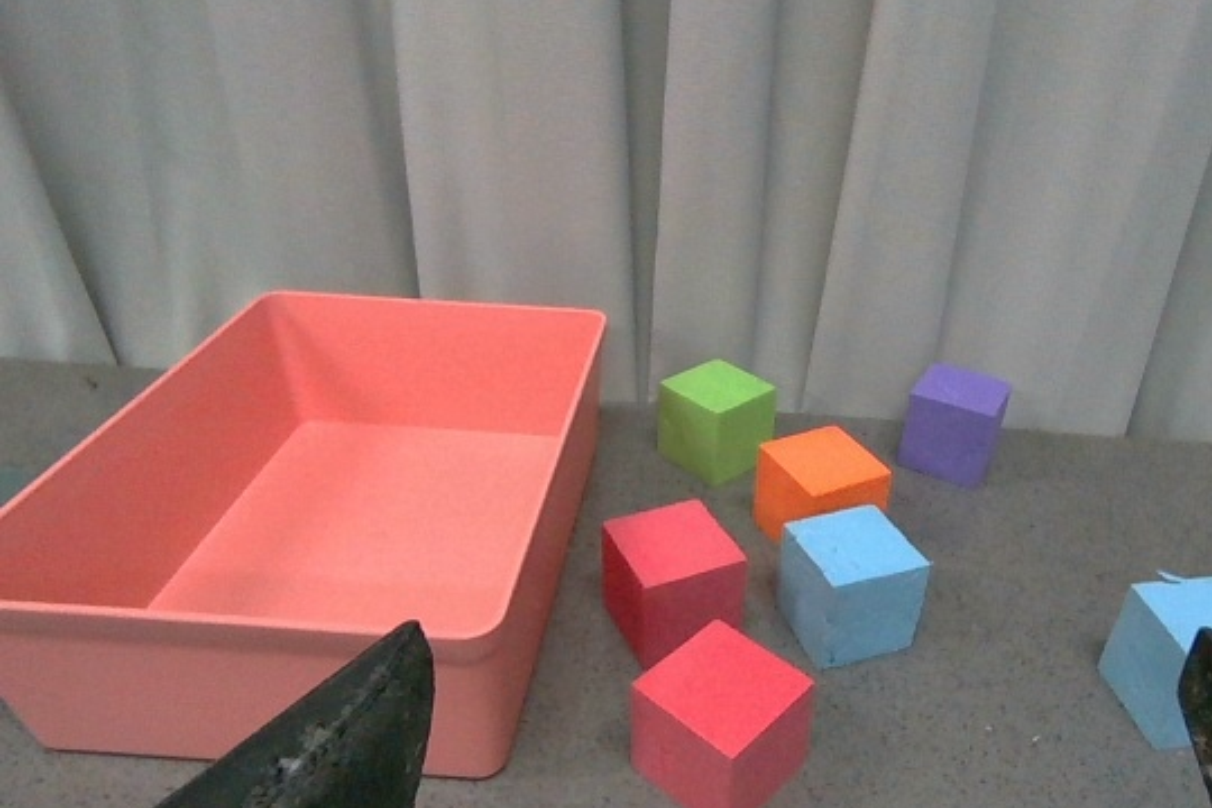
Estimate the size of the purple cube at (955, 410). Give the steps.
Actual size ~ 8.0 cm
Edges: (938, 475), (966, 371)
Size in pixels = sqrt((966 - 938)**2 + (475 - 371)**2) = 108 px
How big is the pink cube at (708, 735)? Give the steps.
Actual size ~ 7.9 cm
Edges: (665, 790), (773, 655)
Size in pixels = sqrt((773 - 665)**2 + (790 - 655)**2) = 173 px
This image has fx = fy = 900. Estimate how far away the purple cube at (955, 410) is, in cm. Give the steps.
Depth = focal length * actual size / size in pixels = 900 * 8.0 / 108 = 66.7 cm
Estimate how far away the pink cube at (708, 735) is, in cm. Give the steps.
Depth = focal length * actual size / size in pixels = 900 * 7.9 / 173 = 41.1 cm
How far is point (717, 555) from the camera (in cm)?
47.5
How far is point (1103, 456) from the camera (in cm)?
70.6
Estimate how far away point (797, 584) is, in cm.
49.6
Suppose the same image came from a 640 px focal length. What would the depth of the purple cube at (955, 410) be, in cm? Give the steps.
Depth = focal length * actual size / size in pixels = 640 * 8.0 / 108 = 47.4 cm
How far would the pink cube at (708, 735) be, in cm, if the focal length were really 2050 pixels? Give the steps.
Depth = focal length * actual size / size in pixels = 2050 * 7.9 / 173 = 93.6 cm
